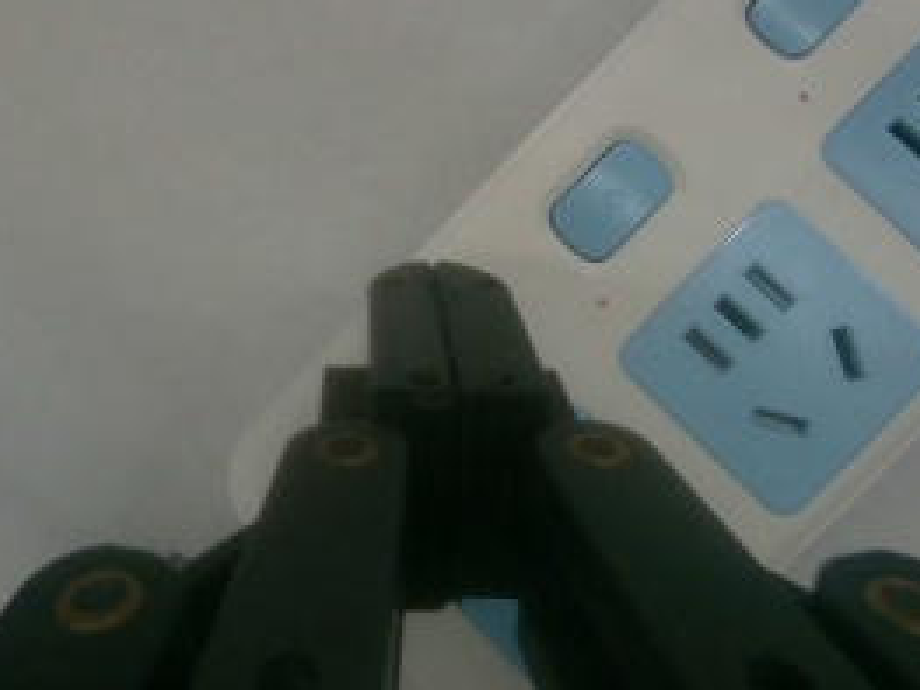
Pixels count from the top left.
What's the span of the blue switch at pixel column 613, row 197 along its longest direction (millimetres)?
18 mm.

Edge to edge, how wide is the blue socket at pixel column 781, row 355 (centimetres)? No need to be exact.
3 cm.

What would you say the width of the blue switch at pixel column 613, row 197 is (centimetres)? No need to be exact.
1 cm.

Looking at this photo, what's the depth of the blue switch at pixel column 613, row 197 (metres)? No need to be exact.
0.11 m.

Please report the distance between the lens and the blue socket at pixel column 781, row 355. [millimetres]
110 mm.

